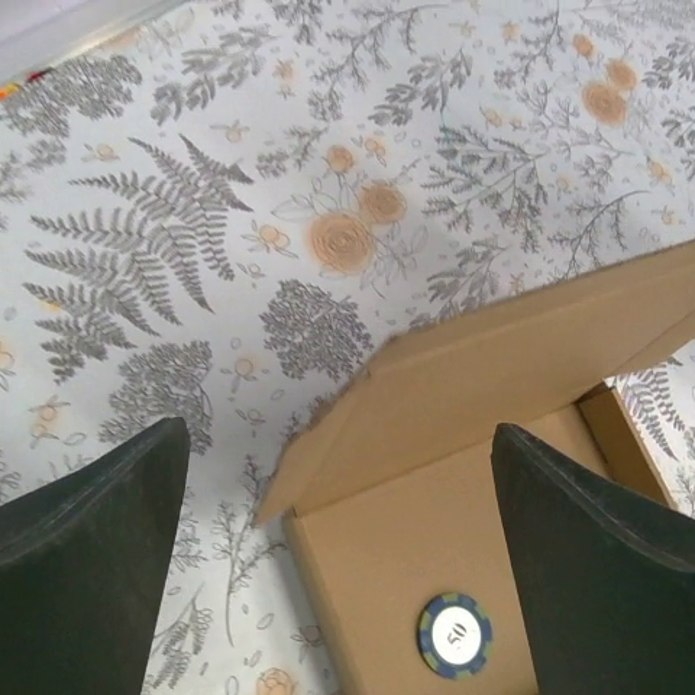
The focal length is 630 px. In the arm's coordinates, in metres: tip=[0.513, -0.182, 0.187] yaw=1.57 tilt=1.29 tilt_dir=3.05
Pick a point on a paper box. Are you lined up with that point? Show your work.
Paper box: at (381, 493)
Spot straight below the gripper: (243, 526)
Error right in the picture ≈ 0.070 m
Error up in the picture ≈ 0.020 m
Picture right, in the arm's axes = (cos(yaw), sin(yaw)) = (cos(1.57), sin(1.57)) = (0.001, 1.000)
Picture up, in the arm's axes = (-sin(yaw), cos(yaw)) = (-1.000, 0.001)
Move = error right · picture right + error up · picture up = 0.070 · (0.001, 1.000) + 0.020 · (-1.000, 0.001) = (-0.020, 0.070) m
New position = tip + move = (0.513, -0.182) + (-0.020, 0.070) = (0.493, -0.112) m
Length of the move = √((-0.020)² + 0.070²) = 0.073 m
Lined up (within 0.02 m)? 0.073 ≥ 0.02, so no
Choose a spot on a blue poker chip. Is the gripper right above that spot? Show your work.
Blue poker chip: at (453, 626)
Spot straight below the gripper: (243, 526)
Error right in the picture ≈ 0.108 m
Error up in the picture ≈ -0.045 m
Picture right, in the arm's axes = (cos(yaw), sin(yaw)) = (cos(1.57), sin(1.57)) = (0.001, 1.000)
Picture up, in the arm's axes = (-sin(yaw), cos(yaw)) = (-1.000, 0.001)
Move = error right · picture right + error up · picture up = 0.108 · (0.001, 1.000) + (-0.045) · (-1.000, 0.001) = (0.045, 0.108) m
New position = tip + move = (0.513, -0.182) + (0.045, 0.108) = (0.558, -0.074) m
Length of the move = √(0.045² + 0.108²) = 0.117 m
Lined up (within 0.02 m)? 0.117 ≥ 0.02, so no
